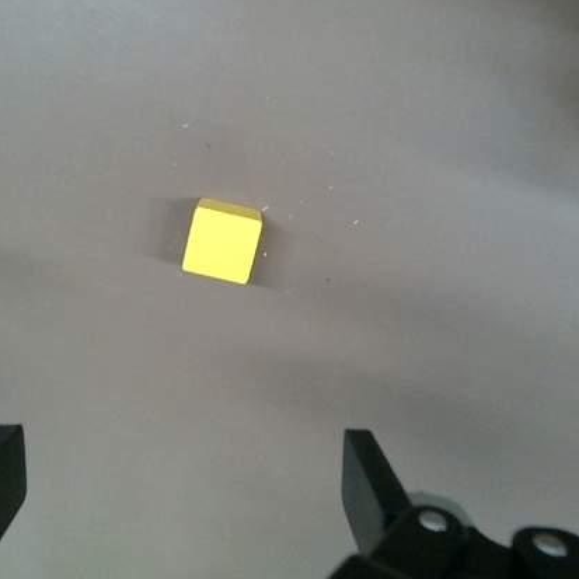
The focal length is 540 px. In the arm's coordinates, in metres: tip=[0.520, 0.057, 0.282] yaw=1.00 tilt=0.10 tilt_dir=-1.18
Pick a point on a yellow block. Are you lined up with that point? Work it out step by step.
Yellow block: at (223, 241)
Going straight down, the gripper lands at: (225, 261)
Offset right in the picture ≈ -0.002 m
Offset up in the picture ≈ 0.016 m
Picture right, in the arm's axes = (cos(yaw), sin(yaw)) = (cos(1.00), sin(1.00)) = (0.540, 0.841)
Picture up, in the arm's axes = (-sin(yaw), cos(yaw)) = (-0.841, 0.540)
Move = offset right × picture right + offset up × picture up = -0.002 × (0.540, 0.841) + 0.016 × (-0.841, 0.540) = (-0.015, 0.007) m
New position = tip + move = (0.520, 0.057) + (-0.015, 0.007) = (0.505, 0.064) m
Length of the move = √((-0.015)² + 0.007²) = 0.017 m
Lined up (within 0.02 m)? 0.017 < 0.02, so yes
